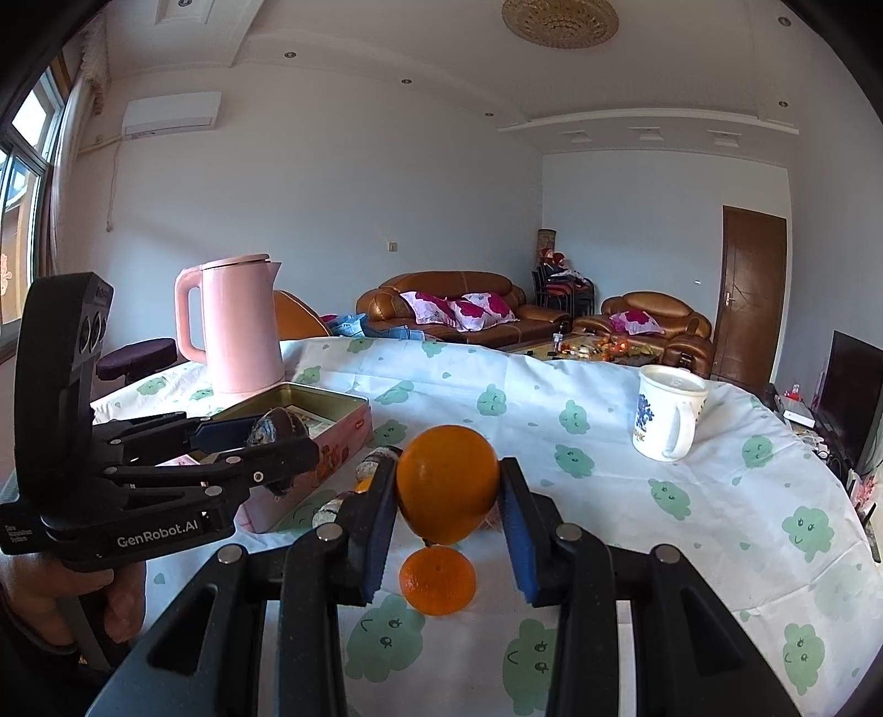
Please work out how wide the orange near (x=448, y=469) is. Around 3.3 cm
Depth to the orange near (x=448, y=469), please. Around 10.1 cm
